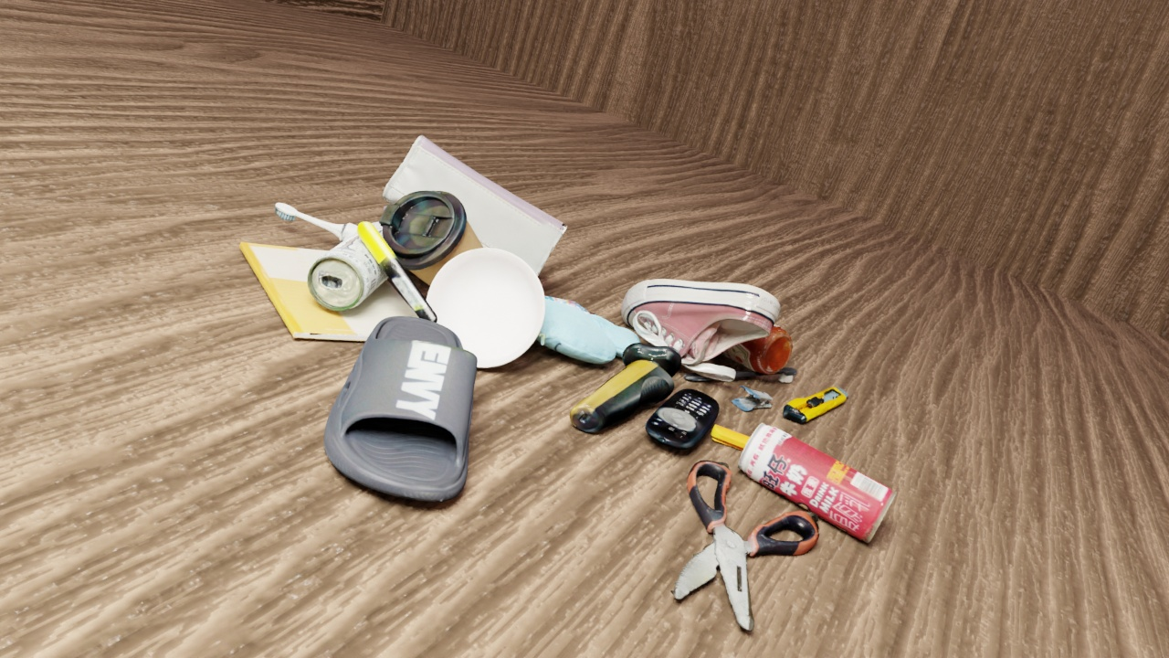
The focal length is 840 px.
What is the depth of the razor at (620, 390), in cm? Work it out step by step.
Edges: (669, 347), (591, 433)
Physical size across the line of sight ≈ 11.4 cm
Apparent size = √((669 - 591)² + (433 - 347)²) = 116 px
Depth = focal length × physical size / apparent size = 840 × 11.4 / 116 = 82.6 cm
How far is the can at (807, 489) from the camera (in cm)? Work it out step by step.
Edges: (745, 444), (883, 519)
Physical size across the line of sight ≈ 14.3 cm
Apparent size = √((883 - 745)² + (519 - 444)²) = 157 px
Depth = focal length × physical size / apparent size = 840 × 14.3 / 157 = 76.5 cm
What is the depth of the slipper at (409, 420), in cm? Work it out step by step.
Edges: (400, 316), (400, 497)
Physical size across the line of sight ≈ 14.8 cm
Apparent size = 497 - 316 = 181 px
Depth = focal length × physical size / apparent size = 840 × 14.8 / 181 = 68.7 cm
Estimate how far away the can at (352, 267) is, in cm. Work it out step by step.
Edges: (315, 300), (368, 249)
Physical size across the line of sight ≈ 7.5 cm
Apparent size = √((368 - 315)² + (300 - 249)²) = 74 px
Depth = focal length × physical size / apparent size = 840 × 7.5 / 74 = 85.1 cm
